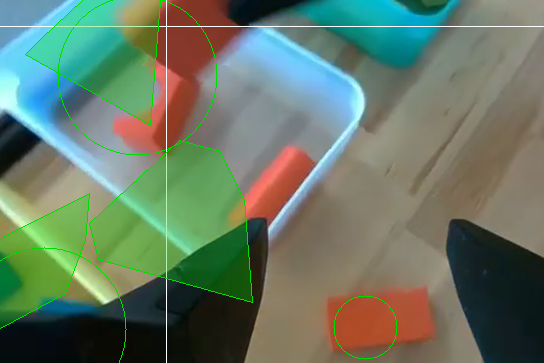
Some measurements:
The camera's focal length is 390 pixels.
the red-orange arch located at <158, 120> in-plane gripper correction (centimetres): 11.7 left, 0.2 up
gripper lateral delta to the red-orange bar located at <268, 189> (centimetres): 4.7 left
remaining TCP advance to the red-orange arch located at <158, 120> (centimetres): 14.3
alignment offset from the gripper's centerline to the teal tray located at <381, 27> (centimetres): 2.5 right, 5.6 up
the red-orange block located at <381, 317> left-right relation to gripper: right
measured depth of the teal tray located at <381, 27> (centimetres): 26.8
